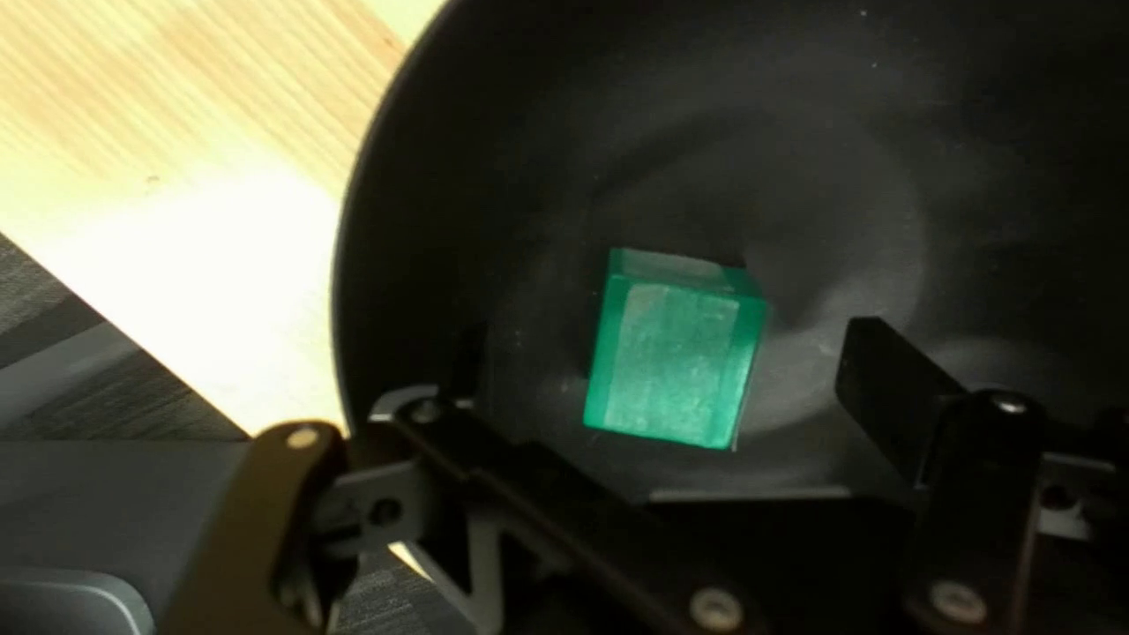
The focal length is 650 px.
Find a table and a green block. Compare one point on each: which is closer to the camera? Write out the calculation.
Table: at (195, 98), depth ≈ 18.6 cm
Green block: at (678, 362), depth ≈ 16.1 cm
Depths: 16.1 < 18.6
Closer to the camera: green block
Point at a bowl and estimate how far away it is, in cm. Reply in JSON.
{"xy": [494, 132], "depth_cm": 15.0}
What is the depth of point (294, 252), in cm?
19.5
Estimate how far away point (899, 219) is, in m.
0.17
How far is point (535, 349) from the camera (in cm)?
18.6
